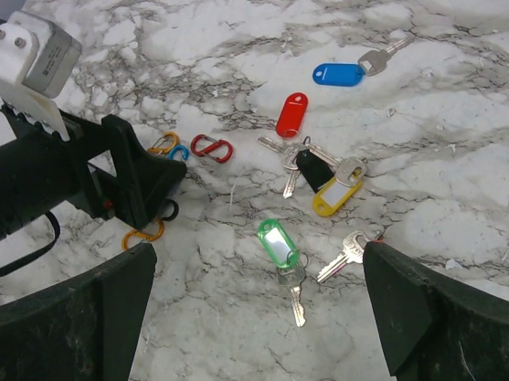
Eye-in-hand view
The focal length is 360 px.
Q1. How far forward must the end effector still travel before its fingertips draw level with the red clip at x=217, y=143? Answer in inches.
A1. 7.7 in

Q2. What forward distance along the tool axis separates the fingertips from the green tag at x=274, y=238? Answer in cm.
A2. 9.4 cm

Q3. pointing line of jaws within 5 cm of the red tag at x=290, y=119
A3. no

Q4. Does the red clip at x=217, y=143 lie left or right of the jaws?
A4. left

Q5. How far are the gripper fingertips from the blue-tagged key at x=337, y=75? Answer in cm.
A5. 23.7 cm

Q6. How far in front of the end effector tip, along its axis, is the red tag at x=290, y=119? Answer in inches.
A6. 7.6 in

